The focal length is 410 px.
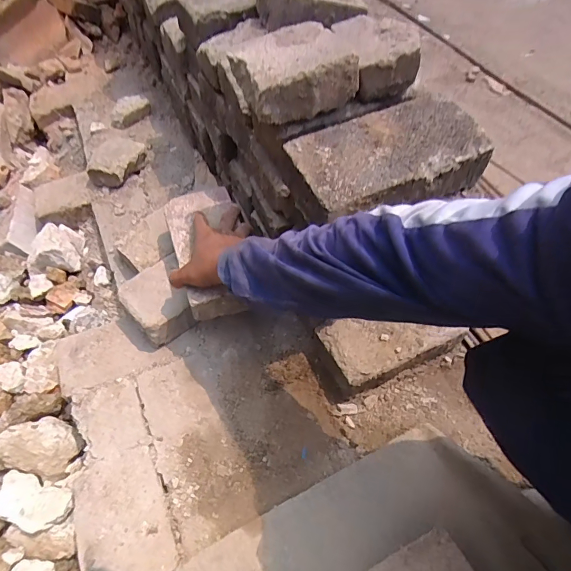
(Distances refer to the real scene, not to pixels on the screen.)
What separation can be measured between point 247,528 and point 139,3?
1132 millimetres

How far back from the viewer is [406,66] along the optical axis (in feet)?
1.461

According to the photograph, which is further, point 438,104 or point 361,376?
point 361,376

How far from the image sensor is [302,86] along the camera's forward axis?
16.31 inches

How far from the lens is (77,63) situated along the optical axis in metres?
1.170

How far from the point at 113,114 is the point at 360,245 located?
2.969 feet

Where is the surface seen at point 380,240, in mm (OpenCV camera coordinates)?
(73, -34, 314)

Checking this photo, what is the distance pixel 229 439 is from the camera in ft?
1.814

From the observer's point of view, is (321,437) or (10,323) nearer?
(321,437)

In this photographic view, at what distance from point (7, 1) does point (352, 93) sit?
4.138 feet

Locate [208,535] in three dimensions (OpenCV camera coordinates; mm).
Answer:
(-92, 299, 486)

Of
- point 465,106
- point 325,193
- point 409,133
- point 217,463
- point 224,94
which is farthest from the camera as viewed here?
point 465,106

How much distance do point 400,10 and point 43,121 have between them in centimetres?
128.3

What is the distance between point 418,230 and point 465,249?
5.2 centimetres

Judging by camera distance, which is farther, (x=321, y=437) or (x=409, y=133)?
(x=321, y=437)

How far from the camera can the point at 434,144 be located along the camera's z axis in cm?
43.1

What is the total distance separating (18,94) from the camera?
106.9cm

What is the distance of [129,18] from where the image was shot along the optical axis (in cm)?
123.1

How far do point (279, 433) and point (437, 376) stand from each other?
252mm

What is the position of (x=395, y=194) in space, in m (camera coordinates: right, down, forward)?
(0.112, -0.093, 0.415)

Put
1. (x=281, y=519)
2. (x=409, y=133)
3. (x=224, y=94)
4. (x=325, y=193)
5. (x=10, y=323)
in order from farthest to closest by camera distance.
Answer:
(x=10, y=323)
(x=224, y=94)
(x=281, y=519)
(x=409, y=133)
(x=325, y=193)

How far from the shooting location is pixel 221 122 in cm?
65.6

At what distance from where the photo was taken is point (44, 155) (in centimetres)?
102.0
